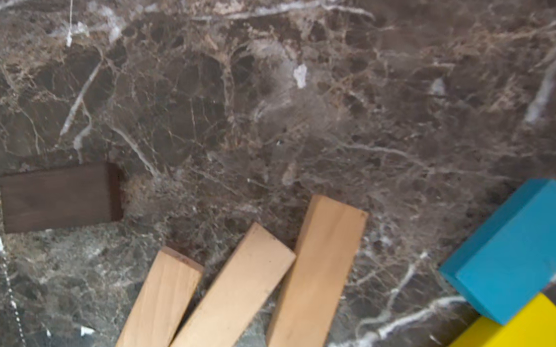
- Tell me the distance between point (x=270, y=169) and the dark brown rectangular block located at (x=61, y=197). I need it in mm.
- They're about 109 millimeters apart.
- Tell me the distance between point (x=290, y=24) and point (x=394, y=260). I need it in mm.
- They're about 125 millimeters apart.
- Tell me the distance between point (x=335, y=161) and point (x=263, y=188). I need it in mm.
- They're about 39 millimeters apart.
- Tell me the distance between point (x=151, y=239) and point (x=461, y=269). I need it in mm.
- They're about 150 millimeters apart.
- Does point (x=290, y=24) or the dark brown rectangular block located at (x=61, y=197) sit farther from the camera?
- It would be point (x=290, y=24).
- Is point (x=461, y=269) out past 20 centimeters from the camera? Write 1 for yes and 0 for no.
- 0
